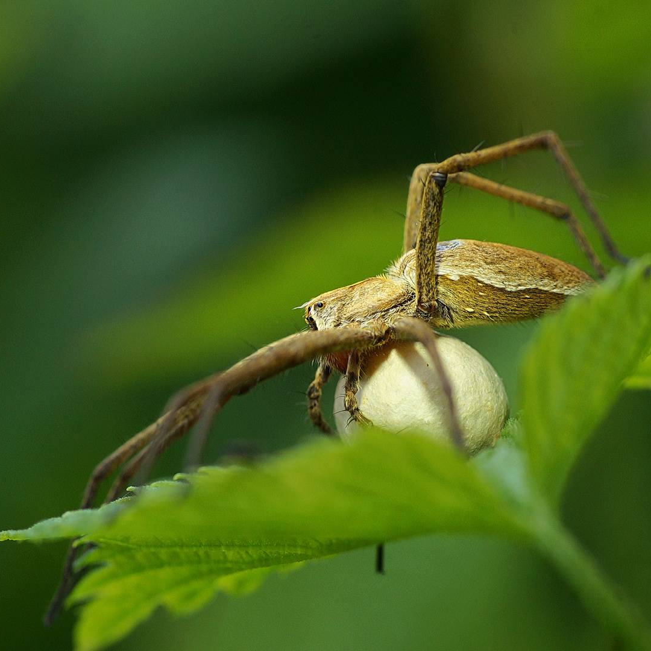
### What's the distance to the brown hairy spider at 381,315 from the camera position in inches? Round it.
2in

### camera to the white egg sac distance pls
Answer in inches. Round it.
2in

